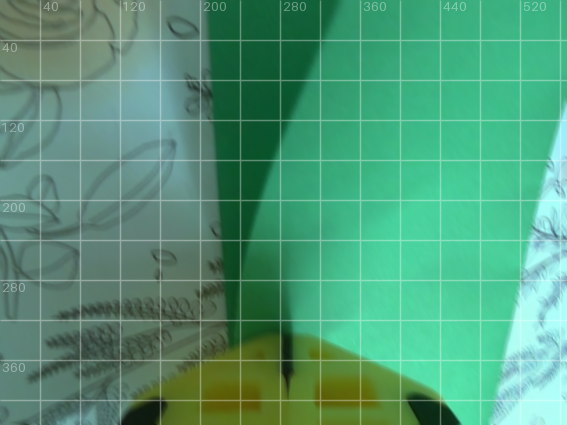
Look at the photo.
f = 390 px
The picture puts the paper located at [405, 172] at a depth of 0.089 m.
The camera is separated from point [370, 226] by 0.091 m.
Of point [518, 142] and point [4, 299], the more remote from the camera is point [518, 142].
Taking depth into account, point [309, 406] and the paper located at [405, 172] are 0.055 m apart.
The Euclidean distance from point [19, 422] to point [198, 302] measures 0.040 m.
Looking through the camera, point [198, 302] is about 0.080 m away.
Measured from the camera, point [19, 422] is 0.073 m away.
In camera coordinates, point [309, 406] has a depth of 0.061 m.
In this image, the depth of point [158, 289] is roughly 0.075 m.
